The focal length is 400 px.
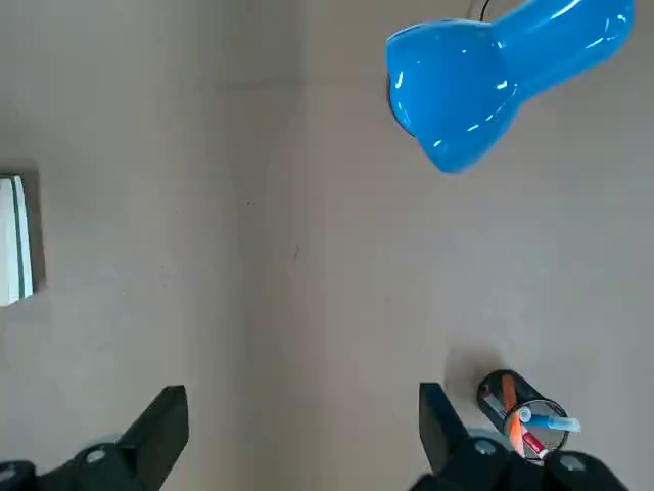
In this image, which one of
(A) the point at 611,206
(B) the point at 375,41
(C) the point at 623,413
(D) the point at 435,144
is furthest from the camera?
(C) the point at 623,413

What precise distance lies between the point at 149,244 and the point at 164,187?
85mm

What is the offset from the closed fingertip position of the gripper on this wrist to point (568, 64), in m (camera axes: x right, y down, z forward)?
(0.150, -0.162, 0.075)

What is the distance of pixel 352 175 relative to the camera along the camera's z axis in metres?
0.562

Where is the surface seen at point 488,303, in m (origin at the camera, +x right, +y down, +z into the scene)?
(0.240, 0.084, 0.590)

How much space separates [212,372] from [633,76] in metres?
0.741

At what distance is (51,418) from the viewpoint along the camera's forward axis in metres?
0.590

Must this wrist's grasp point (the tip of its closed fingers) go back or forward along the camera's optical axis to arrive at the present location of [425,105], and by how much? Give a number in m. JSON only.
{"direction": "forward", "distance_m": 0.091}

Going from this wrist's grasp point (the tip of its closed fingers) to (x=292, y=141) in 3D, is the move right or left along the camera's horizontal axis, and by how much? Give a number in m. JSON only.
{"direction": "left", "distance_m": 0.041}

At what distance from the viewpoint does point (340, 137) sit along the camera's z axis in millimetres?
555

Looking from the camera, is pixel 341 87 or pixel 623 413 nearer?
pixel 341 87

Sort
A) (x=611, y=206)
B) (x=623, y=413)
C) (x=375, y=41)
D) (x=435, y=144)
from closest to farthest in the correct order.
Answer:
(x=435, y=144), (x=375, y=41), (x=611, y=206), (x=623, y=413)

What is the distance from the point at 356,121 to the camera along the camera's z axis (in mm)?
553

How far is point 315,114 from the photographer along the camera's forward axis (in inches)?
21.64

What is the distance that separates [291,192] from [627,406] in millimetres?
619

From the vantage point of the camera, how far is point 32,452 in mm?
595

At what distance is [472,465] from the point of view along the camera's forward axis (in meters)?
0.089

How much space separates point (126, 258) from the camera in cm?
56.5

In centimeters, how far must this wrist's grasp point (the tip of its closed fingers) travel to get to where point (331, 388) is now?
47.0

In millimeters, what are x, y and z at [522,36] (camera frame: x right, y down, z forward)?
(114, -124, 230)

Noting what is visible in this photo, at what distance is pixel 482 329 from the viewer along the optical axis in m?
0.595

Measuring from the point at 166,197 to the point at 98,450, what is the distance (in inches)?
19.87

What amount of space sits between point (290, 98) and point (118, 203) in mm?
284

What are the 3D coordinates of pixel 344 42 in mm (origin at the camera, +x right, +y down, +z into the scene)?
(23, -281, 540)

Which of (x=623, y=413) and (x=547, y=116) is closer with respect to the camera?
(x=547, y=116)

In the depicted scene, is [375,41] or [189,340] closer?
[375,41]

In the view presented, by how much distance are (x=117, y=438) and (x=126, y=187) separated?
0.376 meters
